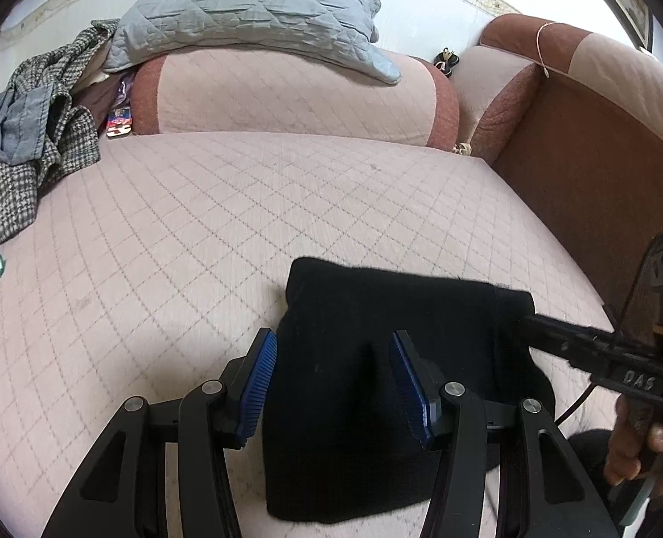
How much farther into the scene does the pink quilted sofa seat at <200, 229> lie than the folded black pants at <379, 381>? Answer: About 5.2 inches.
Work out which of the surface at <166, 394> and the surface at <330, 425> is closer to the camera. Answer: The surface at <330, 425> is nearer.
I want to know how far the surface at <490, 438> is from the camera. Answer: The surface at <490, 438> sits about 2.4 inches away.
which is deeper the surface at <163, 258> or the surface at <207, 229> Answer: Farther: the surface at <207, 229>
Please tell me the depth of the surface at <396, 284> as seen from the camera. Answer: Close to 6.6 inches.
